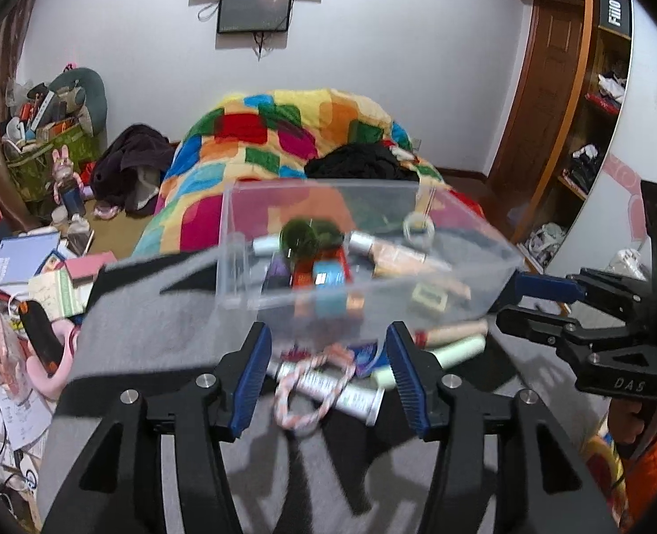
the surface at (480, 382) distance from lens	18.8 cm
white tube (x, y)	(345, 395)
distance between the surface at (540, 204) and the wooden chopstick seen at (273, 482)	no wooden chopstick in this image
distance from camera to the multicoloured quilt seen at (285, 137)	74.7 cm
